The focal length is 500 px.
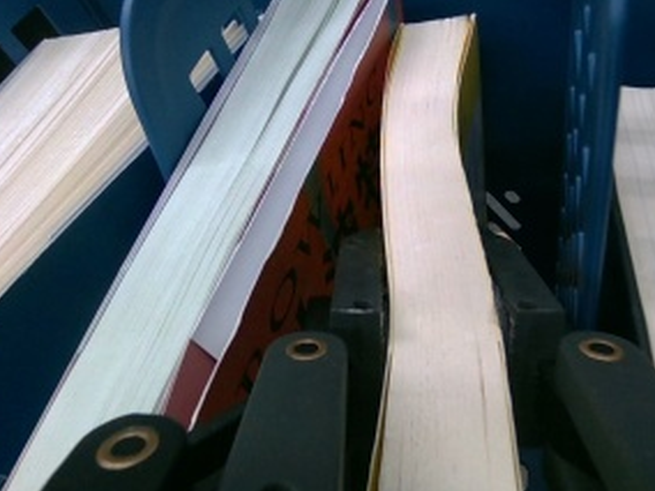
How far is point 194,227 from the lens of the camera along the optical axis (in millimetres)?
95

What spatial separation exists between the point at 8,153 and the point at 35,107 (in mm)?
18

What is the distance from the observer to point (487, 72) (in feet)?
0.542

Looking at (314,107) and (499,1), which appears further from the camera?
(499,1)

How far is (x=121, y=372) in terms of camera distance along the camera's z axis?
0.228 feet

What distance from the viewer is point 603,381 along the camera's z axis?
0.057m

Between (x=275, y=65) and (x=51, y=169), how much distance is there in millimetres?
56

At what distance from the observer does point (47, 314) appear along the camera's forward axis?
109 mm

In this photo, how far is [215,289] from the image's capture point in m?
0.086

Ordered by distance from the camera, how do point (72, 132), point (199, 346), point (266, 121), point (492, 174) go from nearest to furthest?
point (199, 346) < point (266, 121) < point (72, 132) < point (492, 174)

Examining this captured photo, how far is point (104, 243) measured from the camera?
0.115 m

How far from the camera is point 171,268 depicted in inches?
3.55

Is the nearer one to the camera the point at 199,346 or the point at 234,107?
the point at 199,346

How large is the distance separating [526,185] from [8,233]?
0.176 m

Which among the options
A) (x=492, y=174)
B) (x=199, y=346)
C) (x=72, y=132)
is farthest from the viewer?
(x=492, y=174)

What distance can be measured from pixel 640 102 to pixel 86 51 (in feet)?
0.519

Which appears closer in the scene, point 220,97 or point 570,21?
point 220,97

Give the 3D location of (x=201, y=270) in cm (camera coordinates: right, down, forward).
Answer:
(-2.1, 0.4, 8.8)

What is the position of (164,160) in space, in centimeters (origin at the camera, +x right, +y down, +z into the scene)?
(-3.2, -1.7, 10.3)

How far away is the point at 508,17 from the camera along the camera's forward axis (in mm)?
148

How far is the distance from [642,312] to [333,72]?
82 mm

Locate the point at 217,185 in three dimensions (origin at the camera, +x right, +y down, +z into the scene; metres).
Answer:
(-0.021, -0.012, 0.100)
